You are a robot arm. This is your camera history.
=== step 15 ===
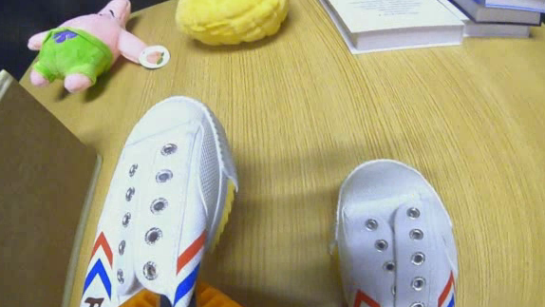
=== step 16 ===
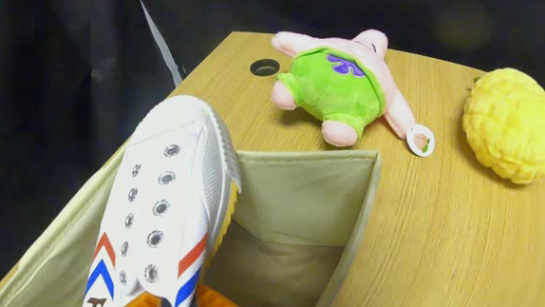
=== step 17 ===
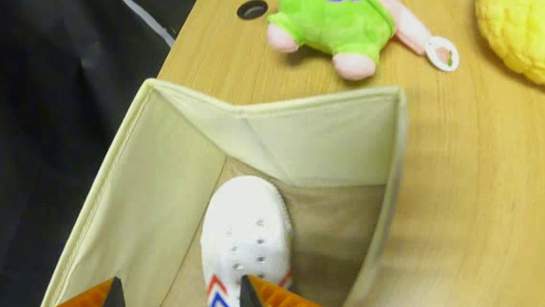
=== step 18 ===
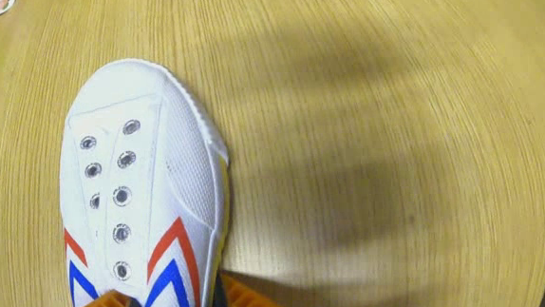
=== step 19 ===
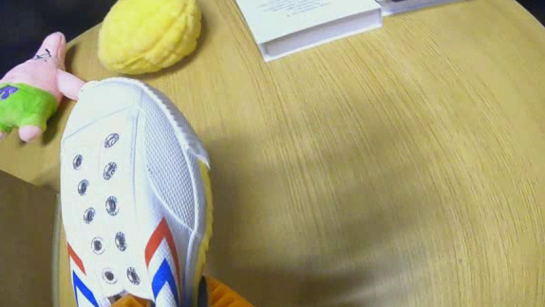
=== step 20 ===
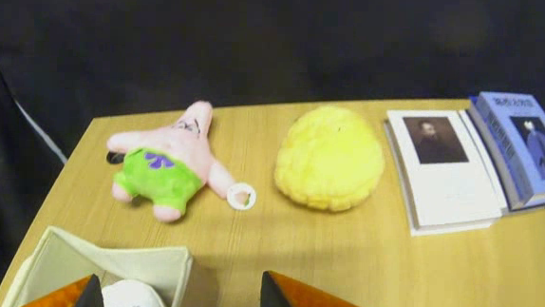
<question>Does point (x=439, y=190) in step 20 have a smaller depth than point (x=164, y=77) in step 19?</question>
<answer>Nope</answer>
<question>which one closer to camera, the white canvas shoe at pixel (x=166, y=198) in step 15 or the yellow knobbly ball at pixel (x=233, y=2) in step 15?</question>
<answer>The white canvas shoe</answer>
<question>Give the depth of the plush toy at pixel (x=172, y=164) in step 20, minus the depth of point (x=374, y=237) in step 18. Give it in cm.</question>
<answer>36.0 centimetres</answer>
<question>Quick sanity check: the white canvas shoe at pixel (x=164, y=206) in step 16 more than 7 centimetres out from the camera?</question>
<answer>Yep</answer>
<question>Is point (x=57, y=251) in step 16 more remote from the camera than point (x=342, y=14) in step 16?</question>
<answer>Nope</answer>
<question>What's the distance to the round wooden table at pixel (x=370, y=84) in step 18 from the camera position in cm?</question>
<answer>18.8 centimetres</answer>
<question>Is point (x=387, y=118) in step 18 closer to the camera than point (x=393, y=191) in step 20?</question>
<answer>Yep</answer>
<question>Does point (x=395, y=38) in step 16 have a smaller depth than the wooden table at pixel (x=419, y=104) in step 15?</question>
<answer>Nope</answer>
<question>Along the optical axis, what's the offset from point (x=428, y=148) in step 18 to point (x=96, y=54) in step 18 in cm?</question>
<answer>4.4 centimetres</answer>
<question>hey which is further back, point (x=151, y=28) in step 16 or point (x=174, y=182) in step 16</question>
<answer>Point (x=151, y=28) in step 16</answer>
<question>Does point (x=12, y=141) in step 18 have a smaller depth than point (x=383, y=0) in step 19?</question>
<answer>Yep</answer>
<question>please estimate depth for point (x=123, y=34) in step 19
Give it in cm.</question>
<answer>36.7 centimetres</answer>
